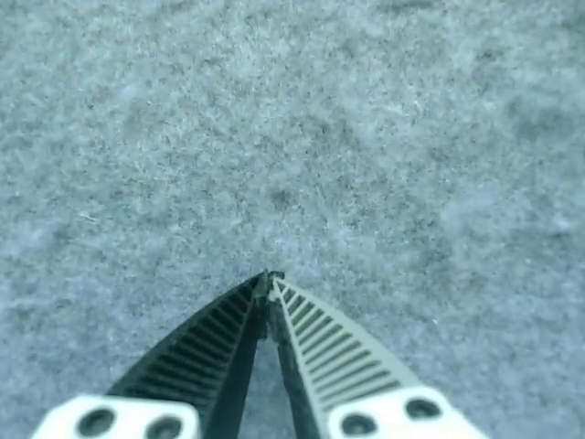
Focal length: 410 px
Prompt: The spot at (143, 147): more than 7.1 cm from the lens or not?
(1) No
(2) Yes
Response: (2)

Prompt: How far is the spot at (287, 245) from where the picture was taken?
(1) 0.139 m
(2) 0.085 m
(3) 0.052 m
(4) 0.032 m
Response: (1)

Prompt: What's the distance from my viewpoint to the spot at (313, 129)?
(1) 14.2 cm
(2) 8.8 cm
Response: (1)

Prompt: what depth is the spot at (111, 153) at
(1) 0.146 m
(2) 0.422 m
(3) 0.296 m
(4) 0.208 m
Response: (1)

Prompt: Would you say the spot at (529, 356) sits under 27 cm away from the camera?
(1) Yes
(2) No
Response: (1)

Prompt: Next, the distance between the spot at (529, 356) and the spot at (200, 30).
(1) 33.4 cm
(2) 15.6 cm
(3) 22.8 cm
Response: (2)

